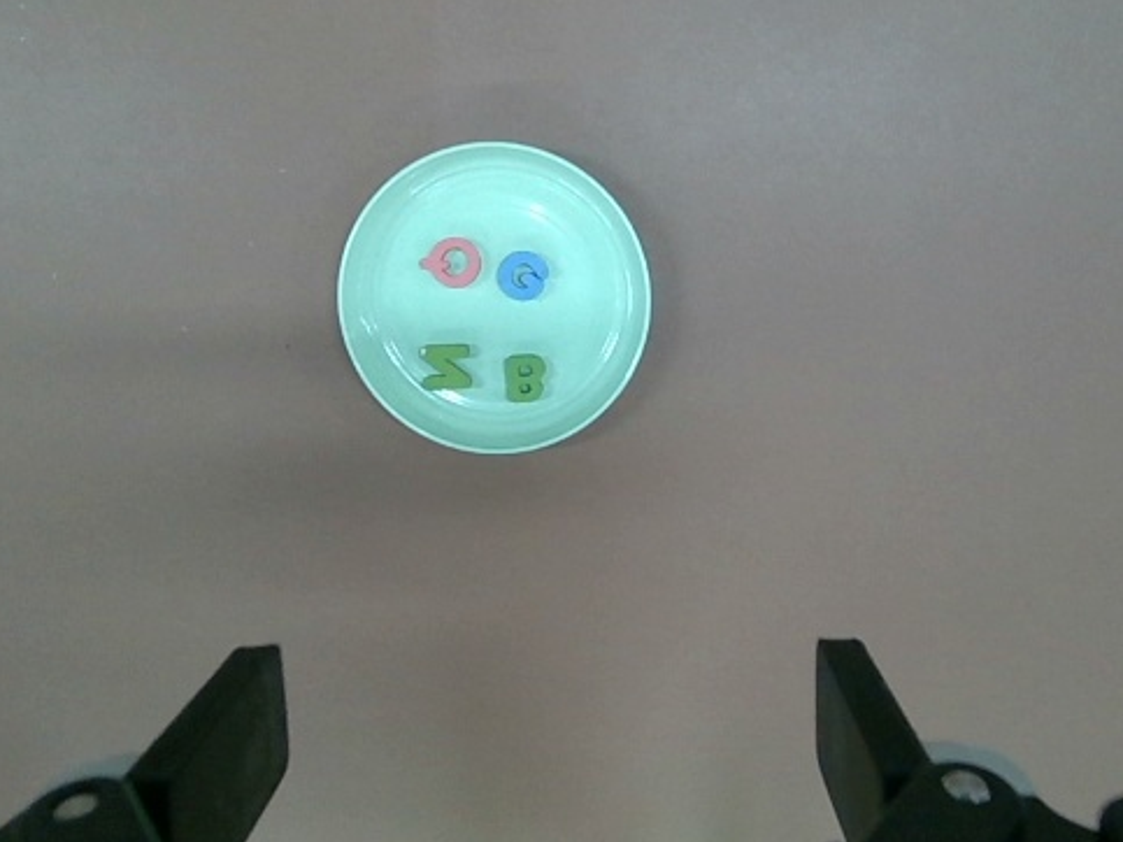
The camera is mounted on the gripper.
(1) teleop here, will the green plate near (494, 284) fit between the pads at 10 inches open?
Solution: Yes
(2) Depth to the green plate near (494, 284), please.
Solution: 23.2 inches
